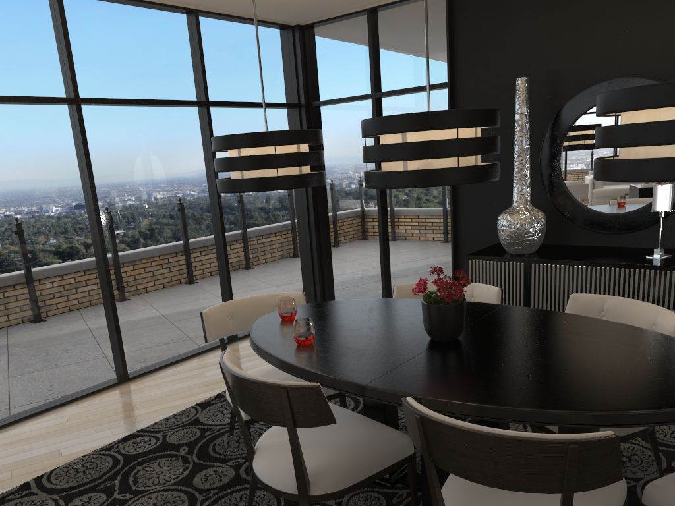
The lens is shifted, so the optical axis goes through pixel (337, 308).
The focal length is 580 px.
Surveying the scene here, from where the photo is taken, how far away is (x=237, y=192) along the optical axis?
8.77 ft

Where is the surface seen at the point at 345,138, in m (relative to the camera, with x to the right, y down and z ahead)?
(0.07, -1.60, 5.45)

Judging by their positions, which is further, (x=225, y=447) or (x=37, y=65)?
(x=37, y=65)

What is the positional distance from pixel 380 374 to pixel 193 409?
2.04 metres

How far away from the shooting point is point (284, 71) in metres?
5.41

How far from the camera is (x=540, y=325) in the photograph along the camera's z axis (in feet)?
8.35

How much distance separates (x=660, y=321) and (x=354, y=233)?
137 inches

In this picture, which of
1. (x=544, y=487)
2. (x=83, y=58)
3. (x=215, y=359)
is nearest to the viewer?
(x=544, y=487)

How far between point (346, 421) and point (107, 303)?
2548 millimetres

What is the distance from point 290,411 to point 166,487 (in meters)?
1.22

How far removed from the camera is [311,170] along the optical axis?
223 inches

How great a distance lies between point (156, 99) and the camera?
4.36 meters

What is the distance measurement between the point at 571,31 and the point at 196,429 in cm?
369

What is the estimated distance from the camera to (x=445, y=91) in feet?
15.5

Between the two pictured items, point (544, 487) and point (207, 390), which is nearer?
point (544, 487)

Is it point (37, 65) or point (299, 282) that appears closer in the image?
point (37, 65)

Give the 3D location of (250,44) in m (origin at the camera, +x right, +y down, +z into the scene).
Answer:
(-0.75, -2.30, 5.06)

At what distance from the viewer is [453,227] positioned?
194 inches

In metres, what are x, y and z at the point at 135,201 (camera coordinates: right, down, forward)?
(-1.52, -0.81, 4.38)

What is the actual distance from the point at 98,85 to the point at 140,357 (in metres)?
2.01

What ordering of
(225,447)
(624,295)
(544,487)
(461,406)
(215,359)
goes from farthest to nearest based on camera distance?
(215,359) > (624,295) > (225,447) > (461,406) > (544,487)

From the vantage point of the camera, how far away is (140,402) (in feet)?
13.2

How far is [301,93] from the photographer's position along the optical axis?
548cm
